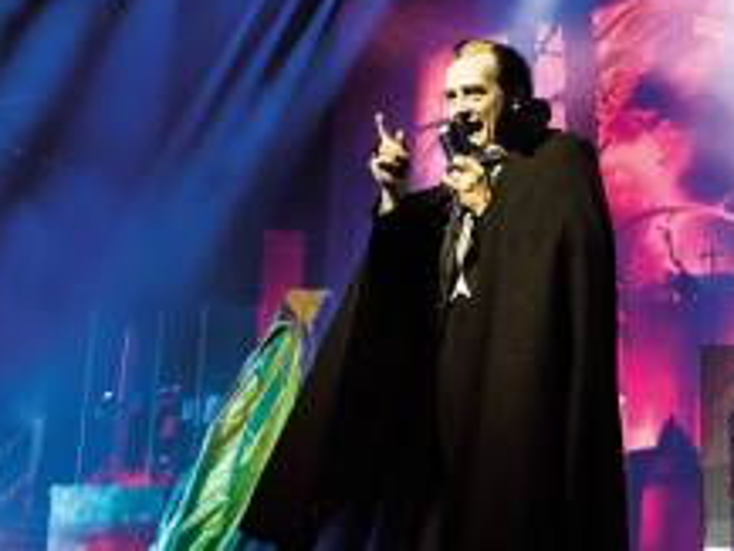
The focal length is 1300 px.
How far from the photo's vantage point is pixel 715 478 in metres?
9.62

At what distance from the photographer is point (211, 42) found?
13.7m

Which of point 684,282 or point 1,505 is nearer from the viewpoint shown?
point 684,282

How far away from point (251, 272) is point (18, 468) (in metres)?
3.32

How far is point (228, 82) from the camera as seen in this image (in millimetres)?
13766

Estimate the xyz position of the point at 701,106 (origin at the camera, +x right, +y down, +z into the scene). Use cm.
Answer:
(273, -138, 1037)

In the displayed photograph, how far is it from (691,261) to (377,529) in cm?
775

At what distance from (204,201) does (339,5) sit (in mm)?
2557

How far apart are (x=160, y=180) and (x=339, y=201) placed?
7.63ft

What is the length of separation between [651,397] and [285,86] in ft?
17.7

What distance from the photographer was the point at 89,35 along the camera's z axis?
13.8 m

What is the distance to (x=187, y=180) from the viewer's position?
46.2 ft

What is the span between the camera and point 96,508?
31.6 ft

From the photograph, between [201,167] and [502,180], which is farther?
[201,167]

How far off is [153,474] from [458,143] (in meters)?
9.62

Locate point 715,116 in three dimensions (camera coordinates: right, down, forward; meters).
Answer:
(2.81, -1.28, 10.26)

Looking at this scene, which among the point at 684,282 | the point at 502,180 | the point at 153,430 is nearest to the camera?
the point at 502,180

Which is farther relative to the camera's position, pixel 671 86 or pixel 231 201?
pixel 231 201

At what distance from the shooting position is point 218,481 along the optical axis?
6028mm

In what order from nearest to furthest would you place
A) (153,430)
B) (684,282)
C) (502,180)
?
(502,180) < (684,282) < (153,430)

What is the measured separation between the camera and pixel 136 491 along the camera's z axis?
9.62 m

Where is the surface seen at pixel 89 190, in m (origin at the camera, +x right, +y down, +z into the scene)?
(-3.01, -0.94, 14.70)

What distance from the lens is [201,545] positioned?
235 inches
